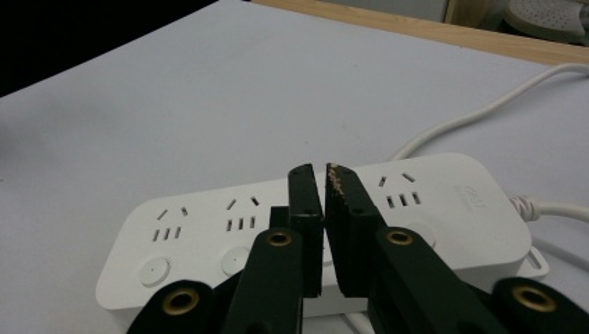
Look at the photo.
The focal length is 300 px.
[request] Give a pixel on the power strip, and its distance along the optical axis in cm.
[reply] (445,202), 14 cm
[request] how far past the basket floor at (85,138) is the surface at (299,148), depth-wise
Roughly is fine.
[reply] I can't find the basket floor in this picture.
